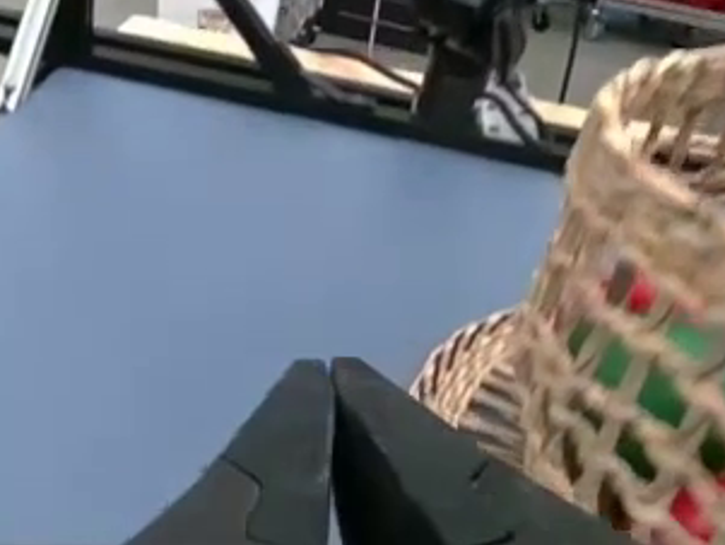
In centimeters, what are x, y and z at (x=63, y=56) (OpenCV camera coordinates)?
(-27.8, -20.1, 68.7)

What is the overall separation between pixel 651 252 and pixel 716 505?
7.5 cm

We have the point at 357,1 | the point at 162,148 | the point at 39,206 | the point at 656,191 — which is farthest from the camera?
the point at 357,1

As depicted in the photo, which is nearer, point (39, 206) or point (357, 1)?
point (39, 206)

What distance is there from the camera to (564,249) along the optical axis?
0.310m

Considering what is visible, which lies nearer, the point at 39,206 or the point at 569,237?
the point at 569,237

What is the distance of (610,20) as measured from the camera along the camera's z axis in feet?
14.206

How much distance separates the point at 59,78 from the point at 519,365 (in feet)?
1.722

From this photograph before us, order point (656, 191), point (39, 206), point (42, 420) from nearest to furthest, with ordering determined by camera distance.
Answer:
point (656, 191), point (42, 420), point (39, 206)

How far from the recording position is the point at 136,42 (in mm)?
733

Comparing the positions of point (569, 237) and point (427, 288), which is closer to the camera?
point (569, 237)

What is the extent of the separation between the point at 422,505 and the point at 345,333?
0.401 meters

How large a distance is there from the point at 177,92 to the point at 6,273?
0.315 meters

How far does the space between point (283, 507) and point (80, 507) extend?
0.978ft

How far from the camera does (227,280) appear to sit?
483 mm

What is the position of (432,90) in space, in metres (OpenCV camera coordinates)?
(0.058, -0.162, 0.703)

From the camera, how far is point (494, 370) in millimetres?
466

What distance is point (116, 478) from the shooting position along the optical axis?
0.343 meters

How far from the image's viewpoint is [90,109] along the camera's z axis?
25.18 inches

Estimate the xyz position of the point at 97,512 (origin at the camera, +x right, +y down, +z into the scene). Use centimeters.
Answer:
(-11.5, 10.4, 32.6)

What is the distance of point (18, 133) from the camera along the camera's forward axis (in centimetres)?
57.8

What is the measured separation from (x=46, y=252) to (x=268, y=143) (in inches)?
9.52

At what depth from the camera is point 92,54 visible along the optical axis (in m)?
0.700
